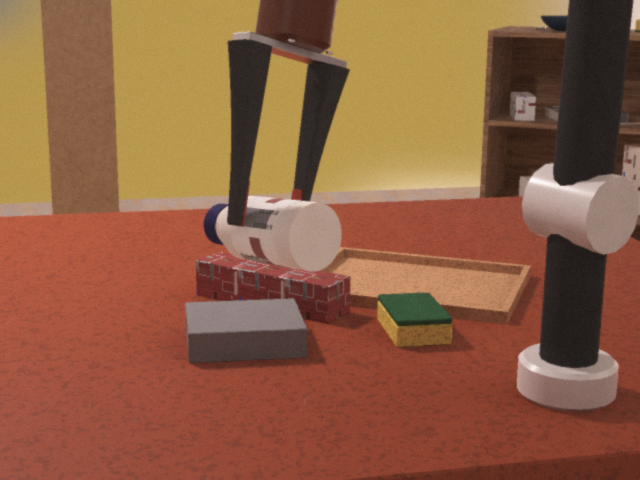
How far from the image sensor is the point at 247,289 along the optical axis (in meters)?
1.164

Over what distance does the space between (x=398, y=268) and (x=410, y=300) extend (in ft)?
0.710

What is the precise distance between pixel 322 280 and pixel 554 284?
305 millimetres

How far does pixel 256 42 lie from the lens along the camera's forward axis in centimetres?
67.3

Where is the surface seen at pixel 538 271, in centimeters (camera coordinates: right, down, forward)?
(28.1, 4.1, 132.1)

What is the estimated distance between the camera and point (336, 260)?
52.57 inches

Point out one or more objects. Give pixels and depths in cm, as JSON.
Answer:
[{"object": "tray", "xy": [435, 275], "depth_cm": 128.8}, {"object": "sponge", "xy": [414, 319], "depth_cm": 104.2}]

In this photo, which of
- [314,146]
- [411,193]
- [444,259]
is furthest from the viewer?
[411,193]

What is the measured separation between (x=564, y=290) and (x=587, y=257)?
0.035 metres

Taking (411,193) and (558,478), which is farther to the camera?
(411,193)

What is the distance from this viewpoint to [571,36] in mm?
850

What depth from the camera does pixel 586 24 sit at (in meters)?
0.837

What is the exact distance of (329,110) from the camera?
2.372 feet

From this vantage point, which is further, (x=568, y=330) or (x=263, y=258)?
(x=568, y=330)

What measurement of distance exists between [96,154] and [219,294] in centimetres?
332.0

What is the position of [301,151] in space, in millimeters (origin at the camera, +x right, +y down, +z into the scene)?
(-13, -63, 728)

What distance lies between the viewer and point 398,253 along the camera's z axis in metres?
1.344

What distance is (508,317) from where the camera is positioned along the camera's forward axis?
44.34 inches
